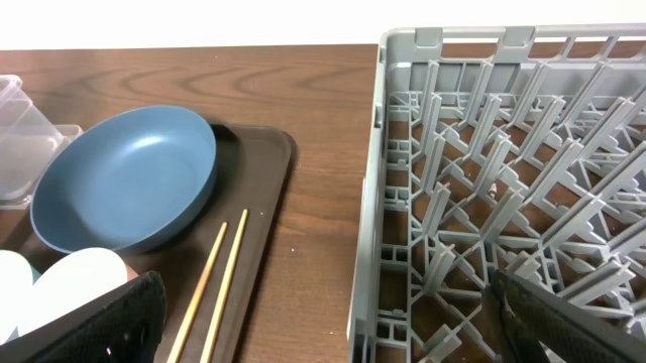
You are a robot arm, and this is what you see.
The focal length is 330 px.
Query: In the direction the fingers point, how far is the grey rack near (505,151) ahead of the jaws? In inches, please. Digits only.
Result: 7.6
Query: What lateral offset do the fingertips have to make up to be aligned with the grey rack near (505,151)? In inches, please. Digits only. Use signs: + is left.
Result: -6.2
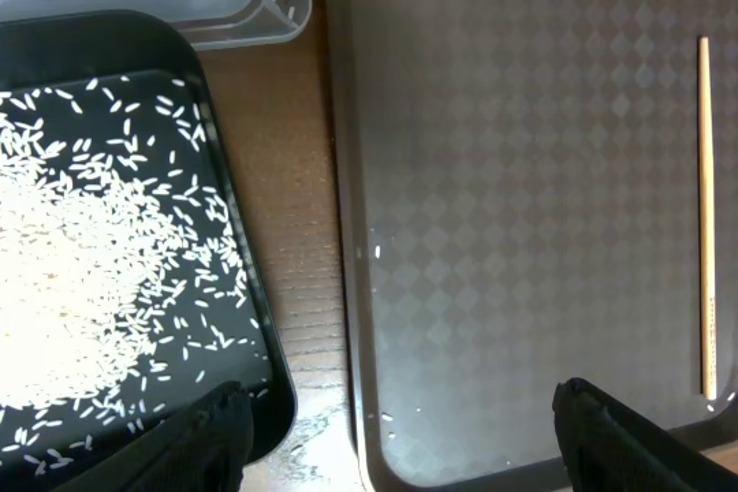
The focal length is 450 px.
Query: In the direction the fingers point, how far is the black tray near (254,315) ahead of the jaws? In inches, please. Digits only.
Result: 4.5
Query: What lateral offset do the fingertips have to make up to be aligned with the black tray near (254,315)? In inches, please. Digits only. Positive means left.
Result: +2.8
